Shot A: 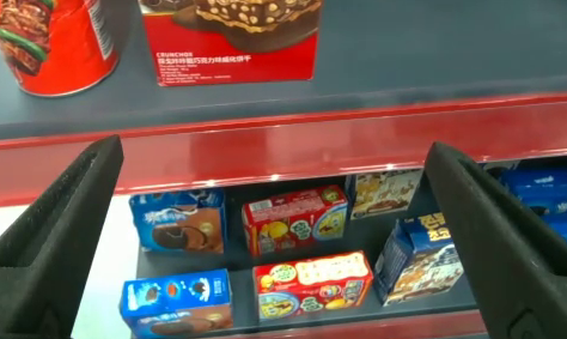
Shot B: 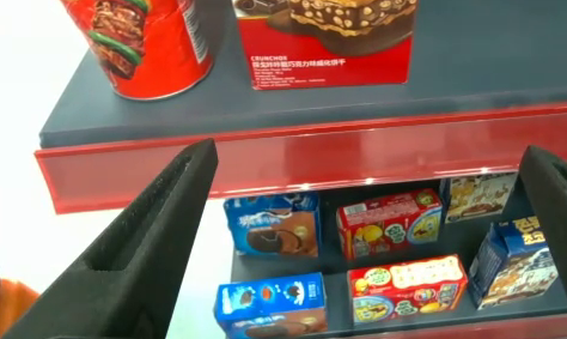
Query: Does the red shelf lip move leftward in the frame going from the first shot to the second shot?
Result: No.
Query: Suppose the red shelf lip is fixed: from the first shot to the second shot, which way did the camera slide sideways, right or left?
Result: Left.
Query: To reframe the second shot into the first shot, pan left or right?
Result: Right.
